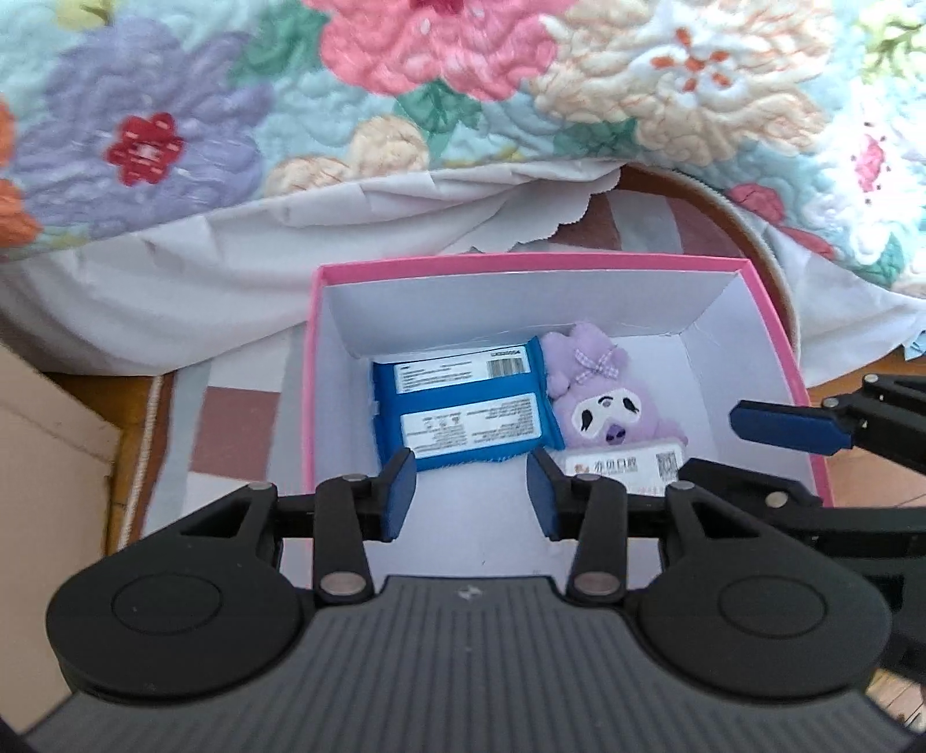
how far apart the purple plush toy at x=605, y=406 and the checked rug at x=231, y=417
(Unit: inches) 10.4 inches
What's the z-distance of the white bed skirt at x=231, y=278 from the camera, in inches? 10.1 inches
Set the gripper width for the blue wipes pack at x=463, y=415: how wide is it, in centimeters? 7.1 centimeters
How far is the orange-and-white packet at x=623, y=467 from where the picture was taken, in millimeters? 236 millimeters
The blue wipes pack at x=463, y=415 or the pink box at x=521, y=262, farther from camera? the blue wipes pack
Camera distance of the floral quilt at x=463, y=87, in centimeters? 21.5 centimeters
